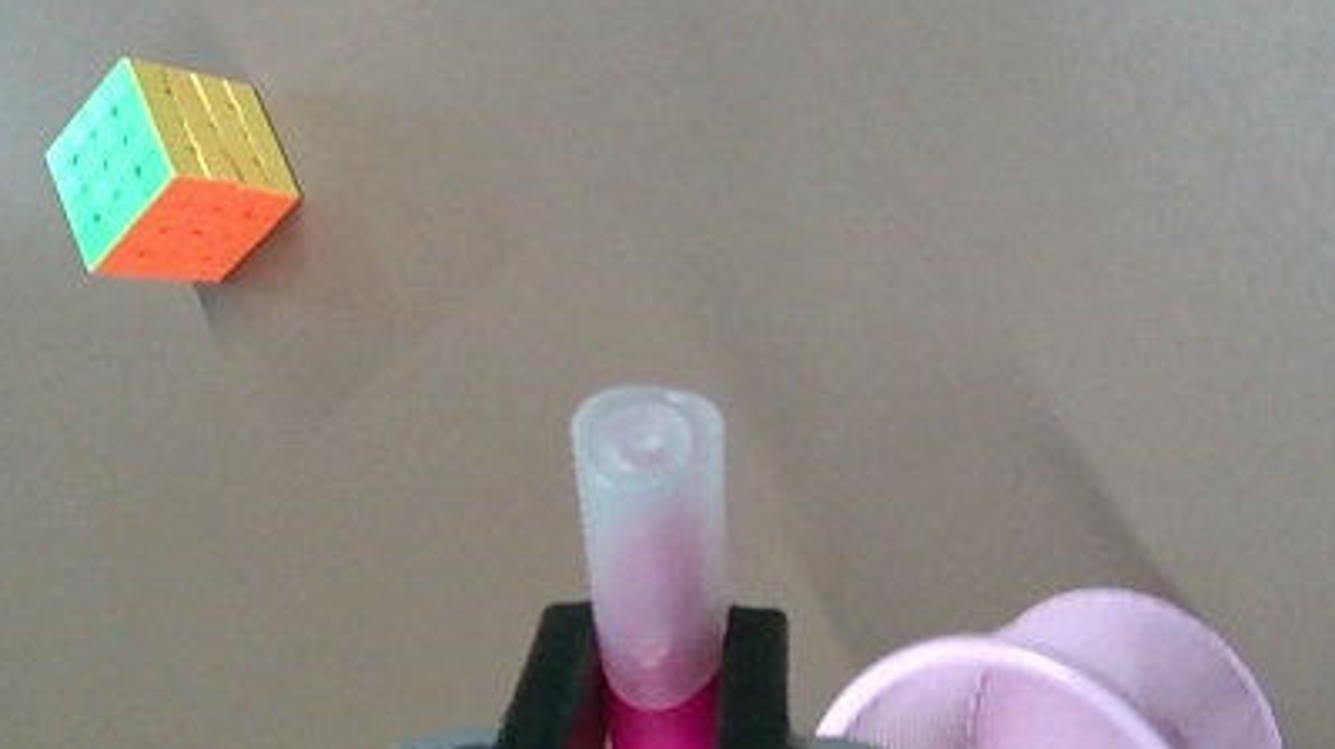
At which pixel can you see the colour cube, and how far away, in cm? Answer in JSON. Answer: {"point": [175, 172], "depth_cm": 46.6}
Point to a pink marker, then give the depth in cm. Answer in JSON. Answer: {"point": [650, 540], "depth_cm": 13.9}
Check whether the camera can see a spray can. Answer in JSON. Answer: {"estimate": false}
